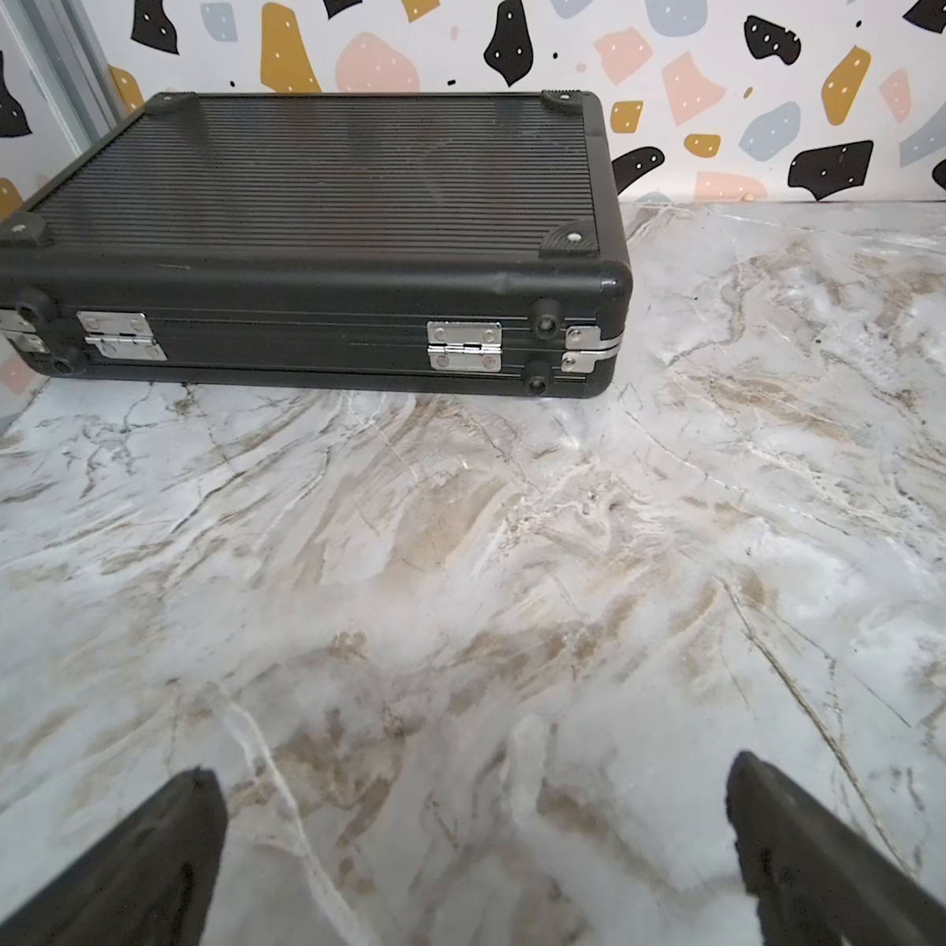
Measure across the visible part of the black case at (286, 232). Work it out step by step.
True span ≈ 28.7 cm
Edges: (2, 221), (625, 246)
Span in pixels = √((625 - 2)² + (246 - 221)²) = 624 px
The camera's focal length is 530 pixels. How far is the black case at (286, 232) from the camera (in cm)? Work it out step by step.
Distance = focal length × true span / span in pixels = 530 × 28.7 / 624 = 24.4 cm
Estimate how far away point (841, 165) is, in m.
0.394
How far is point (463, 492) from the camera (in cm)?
22.6
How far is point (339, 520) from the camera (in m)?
0.218
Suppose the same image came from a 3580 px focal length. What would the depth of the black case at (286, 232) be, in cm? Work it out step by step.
Distance = focal length × true span / span in pixels = 3580 × 28.7 / 624 = 164.7 cm
